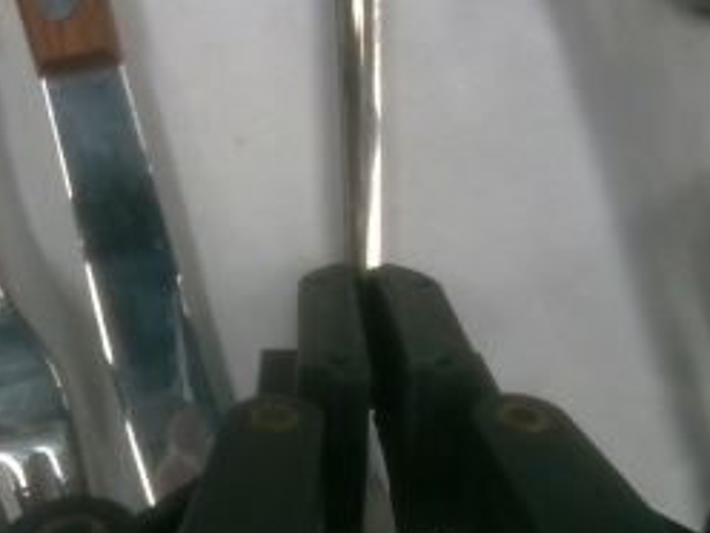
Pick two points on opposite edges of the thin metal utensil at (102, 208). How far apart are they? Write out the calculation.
Physical size ≈ 1.4 cm
Edge pixels: (74, 216), (154, 195)
Apparent size = sqrt((154 - 74)^2 + (216 - 195)^2) = 83 px
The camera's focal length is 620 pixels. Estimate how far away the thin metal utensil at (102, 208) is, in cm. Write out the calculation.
Depth = focal length * physical size / apparent size = 620 * 1.4 / 83 = 10.5 cm
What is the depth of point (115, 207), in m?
0.10
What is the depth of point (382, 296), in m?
0.09
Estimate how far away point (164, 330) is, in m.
0.10
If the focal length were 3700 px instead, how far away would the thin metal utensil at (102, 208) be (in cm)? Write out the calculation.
Depth = focal length * physical size / apparent size = 3700 * 1.4 / 83 = 62.4 cm
